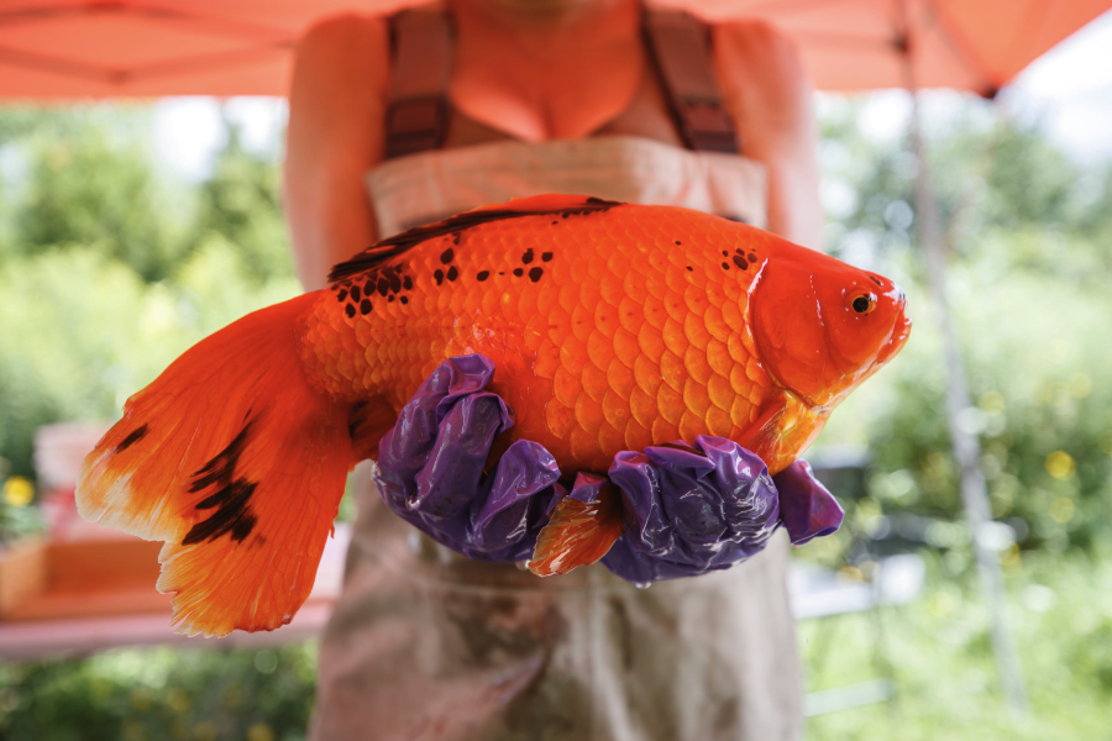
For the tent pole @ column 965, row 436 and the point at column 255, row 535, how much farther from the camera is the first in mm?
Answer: 1246
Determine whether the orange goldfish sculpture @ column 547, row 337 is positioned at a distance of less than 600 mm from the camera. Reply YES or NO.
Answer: YES
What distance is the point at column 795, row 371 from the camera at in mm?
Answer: 384
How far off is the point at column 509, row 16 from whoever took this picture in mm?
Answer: 655
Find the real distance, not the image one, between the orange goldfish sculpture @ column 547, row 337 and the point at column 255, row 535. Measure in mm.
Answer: 154
